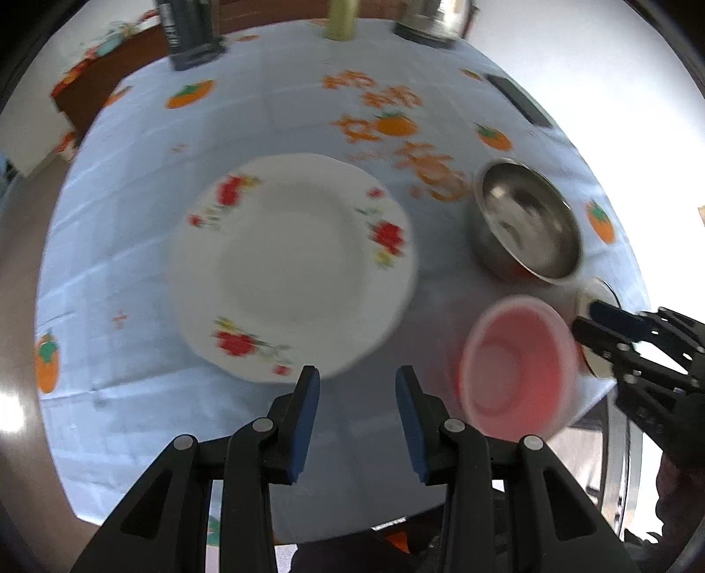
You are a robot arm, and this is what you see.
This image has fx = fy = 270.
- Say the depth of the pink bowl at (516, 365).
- 8.4 in
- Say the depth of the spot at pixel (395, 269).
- 7.2 in
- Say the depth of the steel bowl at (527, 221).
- 9.0 in
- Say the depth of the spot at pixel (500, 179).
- 8.3 in
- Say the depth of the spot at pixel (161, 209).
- 8.7 in
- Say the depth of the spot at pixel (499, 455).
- 2.5 in
